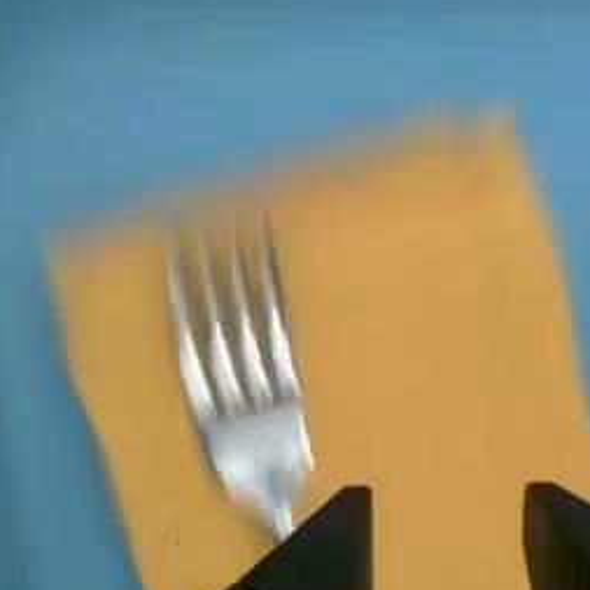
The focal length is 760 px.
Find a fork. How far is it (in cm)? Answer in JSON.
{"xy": [239, 392], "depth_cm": 17.6}
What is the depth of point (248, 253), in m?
0.178
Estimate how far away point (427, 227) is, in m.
0.190
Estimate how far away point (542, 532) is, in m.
0.096
